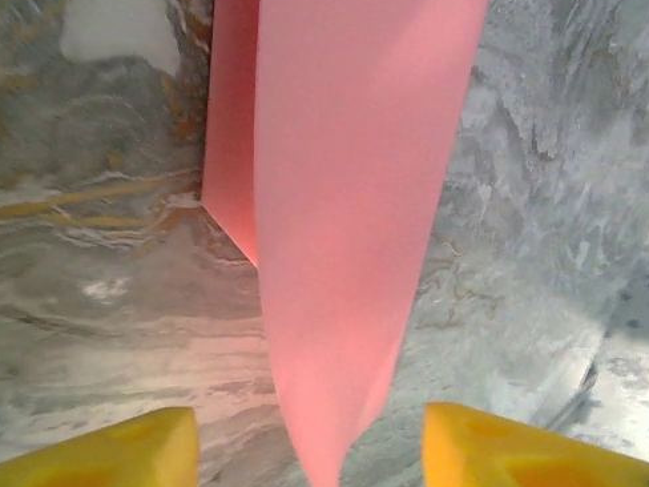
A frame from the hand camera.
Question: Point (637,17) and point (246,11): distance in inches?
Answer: 10.0

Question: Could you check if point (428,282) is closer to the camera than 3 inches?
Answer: No

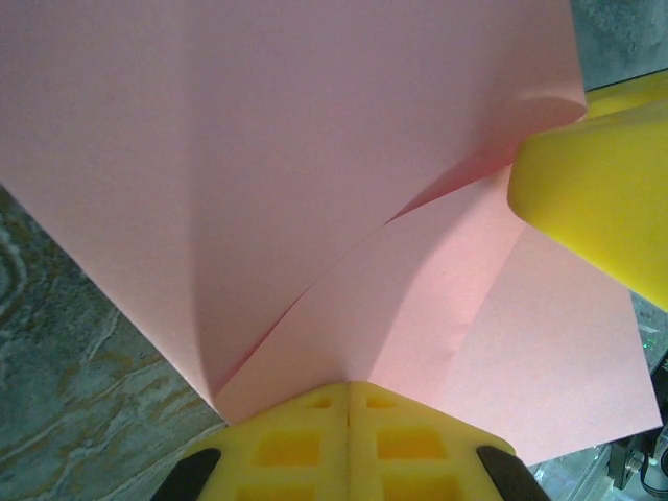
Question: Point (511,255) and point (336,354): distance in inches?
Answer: 2.1

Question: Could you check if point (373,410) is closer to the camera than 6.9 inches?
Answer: Yes

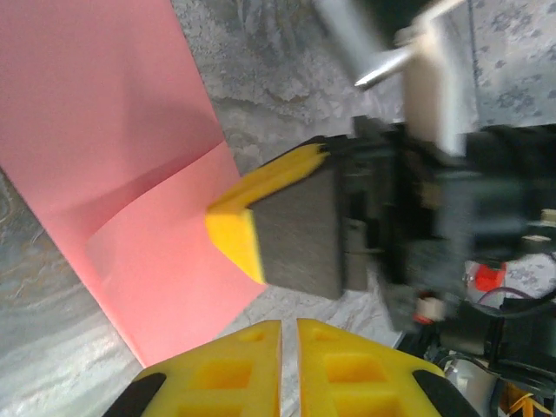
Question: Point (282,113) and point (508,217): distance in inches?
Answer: 5.7

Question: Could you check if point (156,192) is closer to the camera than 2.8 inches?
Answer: No

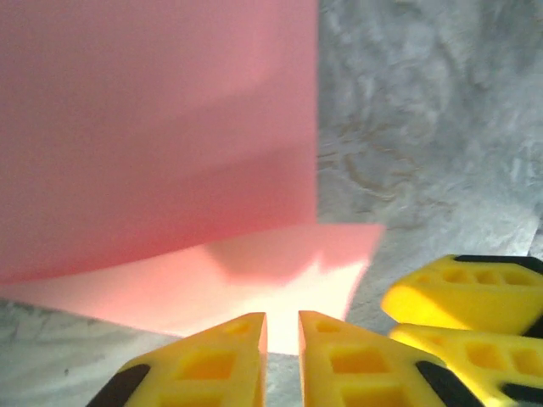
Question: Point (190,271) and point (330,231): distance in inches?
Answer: 2.5

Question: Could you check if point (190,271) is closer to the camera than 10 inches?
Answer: Yes

